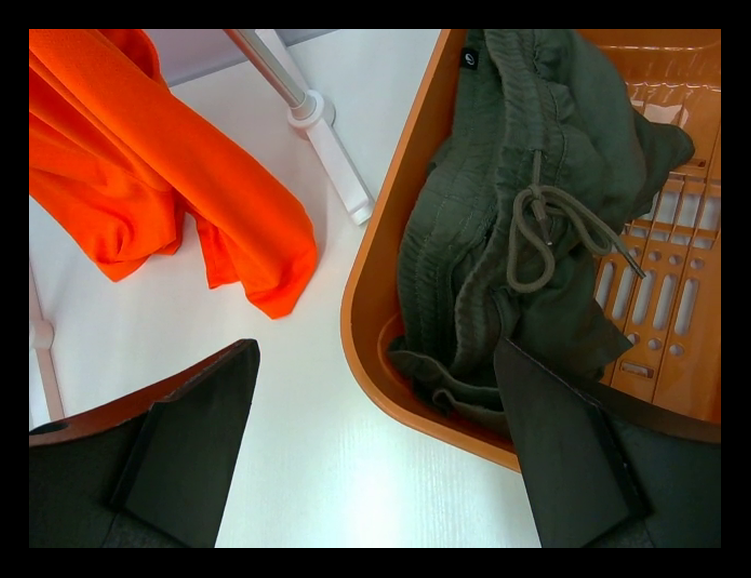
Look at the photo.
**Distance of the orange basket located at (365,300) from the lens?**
~30.2 centimetres.

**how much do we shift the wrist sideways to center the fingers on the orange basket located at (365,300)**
0.8 centimetres to the left.

